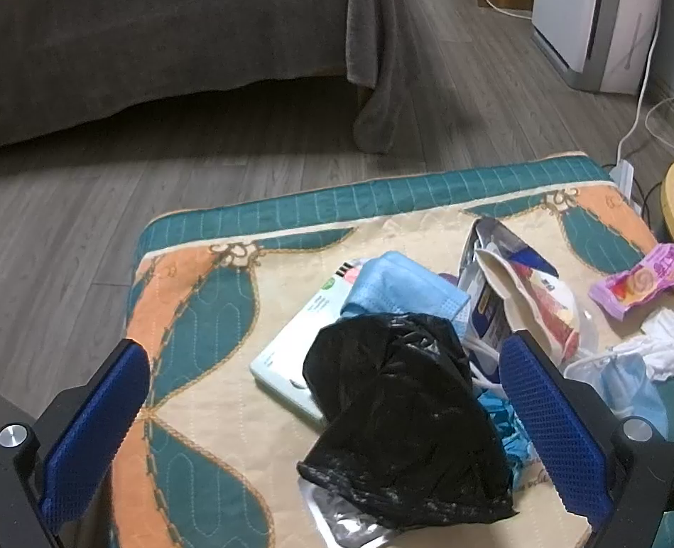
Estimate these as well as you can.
Camera distance of pixel (x=644, y=57) in centimetres? Format: JSON -> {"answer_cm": 85.5}
Tell me: pixel (x=358, y=516) or pixel (x=566, y=486), which is nearer the camera? Format: JSON -> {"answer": "pixel (x=566, y=486)"}
Estimate the camera's range to pixel (x=353, y=237). Measure in centimetres. Format: JSON -> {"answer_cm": 40.0}
Distance to pixel (x=546, y=304) exceeds distance to pixel (x=551, y=503) by how much in centimetres? Format: JSON -> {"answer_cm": 4.5}
How far is pixel (x=319, y=89) from me, looking through this camera in centimetres? Format: JSON -> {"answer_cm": 101.2}
dist pixel (x=353, y=237) to pixel (x=358, y=516) in centimetres? Format: JSON -> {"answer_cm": 24.2}
